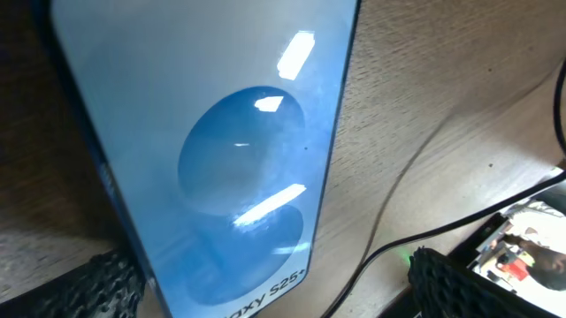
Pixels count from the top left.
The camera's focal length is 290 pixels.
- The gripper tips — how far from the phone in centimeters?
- 6.2 centimeters, roughly.
